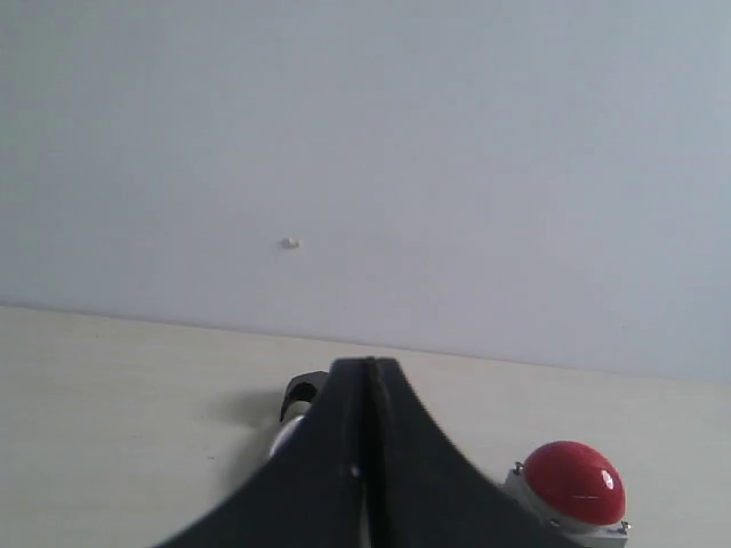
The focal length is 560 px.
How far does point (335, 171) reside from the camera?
0.669 m

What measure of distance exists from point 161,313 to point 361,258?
0.255 meters

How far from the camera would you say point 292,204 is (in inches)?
26.50

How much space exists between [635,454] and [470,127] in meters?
0.444

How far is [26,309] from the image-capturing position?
0.637 metres

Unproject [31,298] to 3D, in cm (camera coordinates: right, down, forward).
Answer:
(-37.5, 5.6, 64.1)

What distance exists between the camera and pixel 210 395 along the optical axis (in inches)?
22.62

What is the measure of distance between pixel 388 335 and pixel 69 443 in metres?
0.424

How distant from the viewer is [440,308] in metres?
0.789

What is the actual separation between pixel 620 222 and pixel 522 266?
0.510ft

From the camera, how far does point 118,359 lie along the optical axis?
593 mm

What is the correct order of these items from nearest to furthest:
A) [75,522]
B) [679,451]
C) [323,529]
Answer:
[323,529], [75,522], [679,451]

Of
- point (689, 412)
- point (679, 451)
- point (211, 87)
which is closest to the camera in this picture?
point (211, 87)

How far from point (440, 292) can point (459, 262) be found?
0.168 feet

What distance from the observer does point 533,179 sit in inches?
29.23

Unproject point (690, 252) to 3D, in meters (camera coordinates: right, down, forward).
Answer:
(0.497, 0.007, 0.862)

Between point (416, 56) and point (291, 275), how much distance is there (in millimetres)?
302

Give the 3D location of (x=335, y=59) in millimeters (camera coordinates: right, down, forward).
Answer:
(-31, -206, 617)

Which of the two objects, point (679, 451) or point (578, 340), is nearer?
point (679, 451)

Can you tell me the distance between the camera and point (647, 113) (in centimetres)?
74.3

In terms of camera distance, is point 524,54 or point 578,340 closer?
point 524,54

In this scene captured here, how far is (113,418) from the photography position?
50.7cm

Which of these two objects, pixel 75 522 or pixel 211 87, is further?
pixel 211 87
